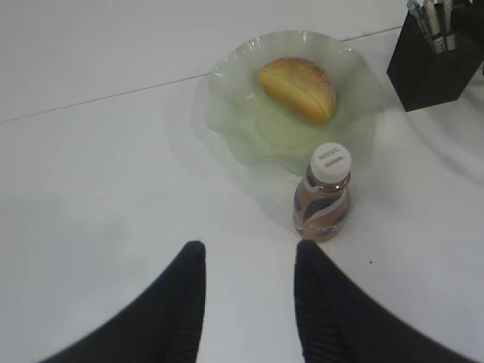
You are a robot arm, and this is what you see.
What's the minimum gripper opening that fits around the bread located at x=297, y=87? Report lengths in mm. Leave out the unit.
65
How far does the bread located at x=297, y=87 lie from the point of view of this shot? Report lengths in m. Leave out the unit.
0.470
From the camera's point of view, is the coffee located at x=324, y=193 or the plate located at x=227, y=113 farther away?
plate
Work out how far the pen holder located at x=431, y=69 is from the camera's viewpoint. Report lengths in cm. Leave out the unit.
42.9
